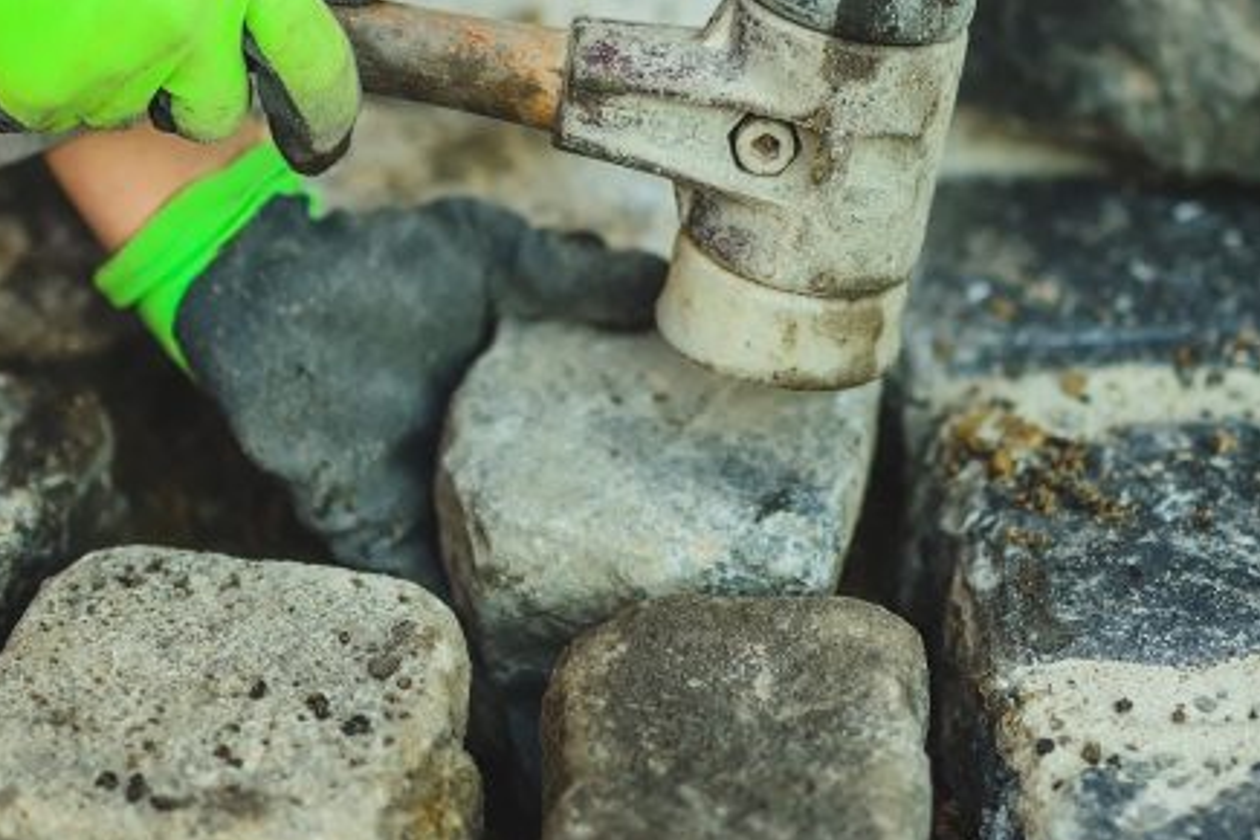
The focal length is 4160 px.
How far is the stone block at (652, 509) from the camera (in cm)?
105.5
